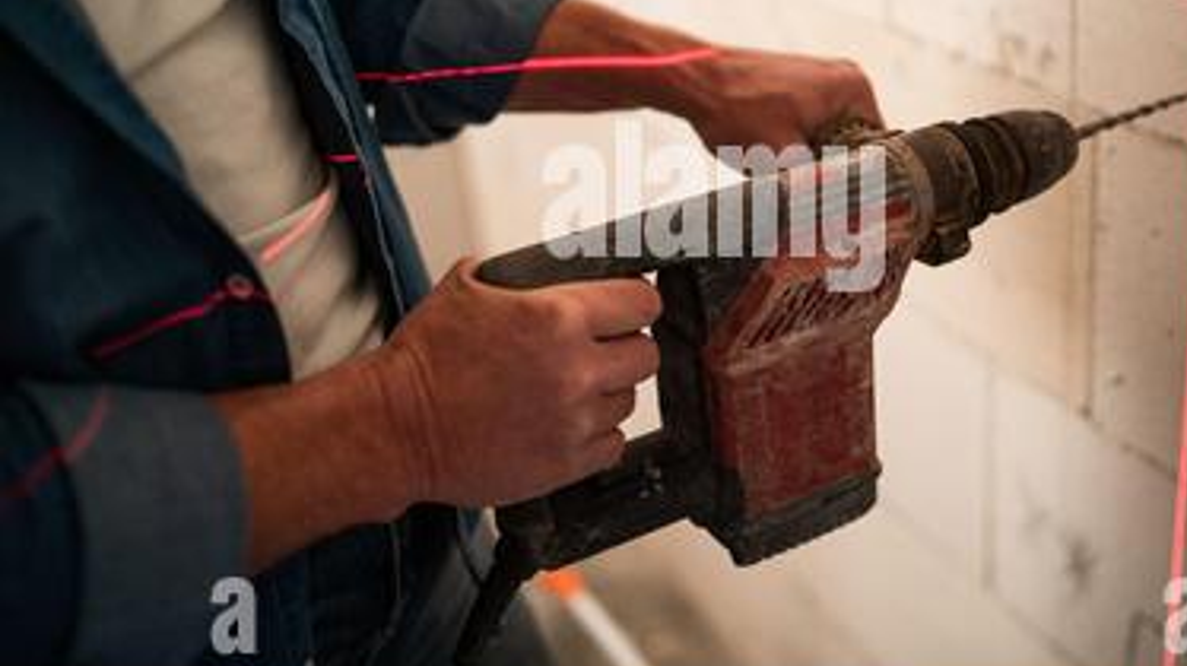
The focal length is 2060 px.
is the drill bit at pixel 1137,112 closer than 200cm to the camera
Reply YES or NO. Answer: YES
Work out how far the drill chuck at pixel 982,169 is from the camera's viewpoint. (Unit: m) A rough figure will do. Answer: 1.28m
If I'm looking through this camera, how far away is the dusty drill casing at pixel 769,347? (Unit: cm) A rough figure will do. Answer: 127cm
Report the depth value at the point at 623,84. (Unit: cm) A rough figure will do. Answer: 152cm
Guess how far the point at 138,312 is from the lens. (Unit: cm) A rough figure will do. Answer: 122cm
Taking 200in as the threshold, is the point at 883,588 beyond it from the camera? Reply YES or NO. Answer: NO
